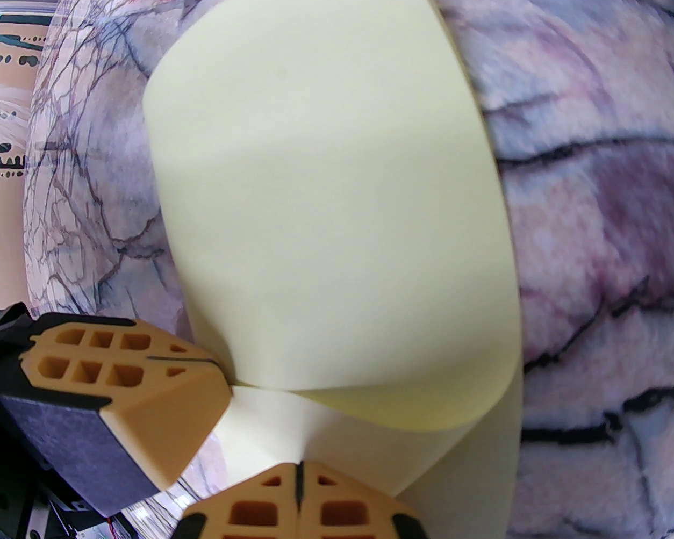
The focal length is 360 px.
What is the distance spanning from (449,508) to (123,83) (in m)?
0.206

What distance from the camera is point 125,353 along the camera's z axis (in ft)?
0.299

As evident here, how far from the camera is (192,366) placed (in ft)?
0.309

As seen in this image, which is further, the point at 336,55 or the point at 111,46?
the point at 111,46

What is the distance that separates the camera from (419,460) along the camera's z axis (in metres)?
0.070

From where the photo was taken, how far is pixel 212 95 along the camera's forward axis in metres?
0.091

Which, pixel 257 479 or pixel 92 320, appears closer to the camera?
pixel 257 479

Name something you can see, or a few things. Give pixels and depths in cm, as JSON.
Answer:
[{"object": "sheet", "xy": [324, 208], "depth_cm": 7.5}]

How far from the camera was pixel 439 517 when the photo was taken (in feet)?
0.228

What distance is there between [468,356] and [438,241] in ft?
0.073

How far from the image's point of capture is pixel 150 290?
0.427 ft

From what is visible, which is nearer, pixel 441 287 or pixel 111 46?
pixel 441 287

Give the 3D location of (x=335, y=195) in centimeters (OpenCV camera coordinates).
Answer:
(0.0, -1.5, 7.3)

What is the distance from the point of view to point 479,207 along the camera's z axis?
2.32 inches

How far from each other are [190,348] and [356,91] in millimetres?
87

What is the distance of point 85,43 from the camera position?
0.583 feet

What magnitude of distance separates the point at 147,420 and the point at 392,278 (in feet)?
0.224

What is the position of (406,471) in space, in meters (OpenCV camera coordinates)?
(0.017, 0.046, 0.072)
